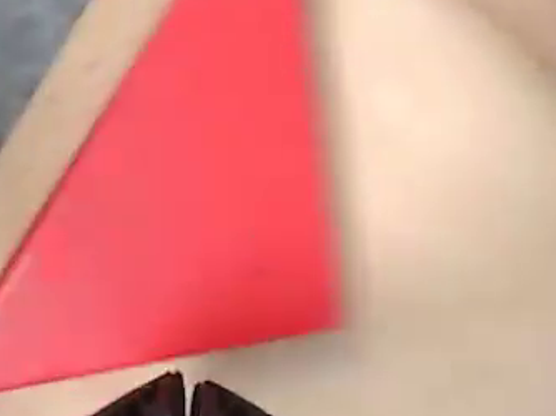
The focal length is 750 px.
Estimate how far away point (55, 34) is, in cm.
11.9
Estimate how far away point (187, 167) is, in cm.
11.4
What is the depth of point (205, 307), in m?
0.119
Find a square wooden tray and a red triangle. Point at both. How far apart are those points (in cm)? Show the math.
Square wooden tray: at (545, 356), depth ≈ 13.0 cm
Red triangle: at (182, 238), depth ≈ 11.7 cm
Offset across the image ≈ 6.5 cm
Depth offset = 13.0 - 11.7 = 1.3 cm
Straight-line distance = sqrt(offset across the image^2 + depth offset^2) = sqrt(6.5^2 + 1.3^2) = 6.6 cm
